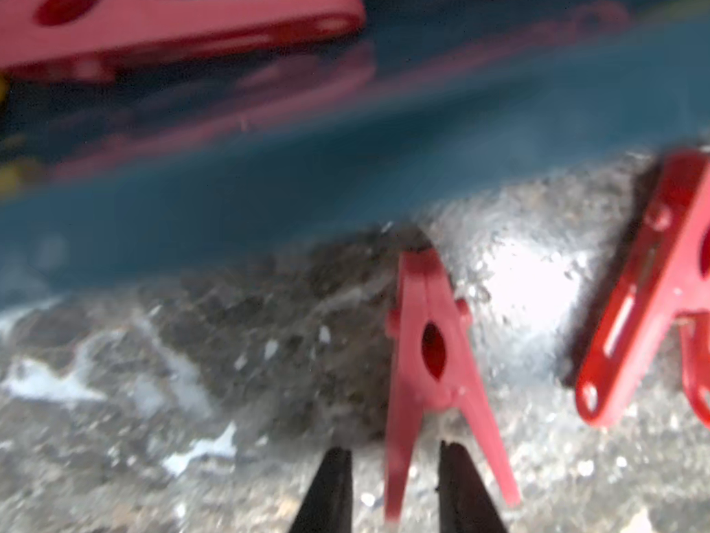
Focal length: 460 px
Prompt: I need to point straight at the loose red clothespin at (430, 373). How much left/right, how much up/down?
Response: Right: 0.8 centimetres / up: 2.2 centimetres

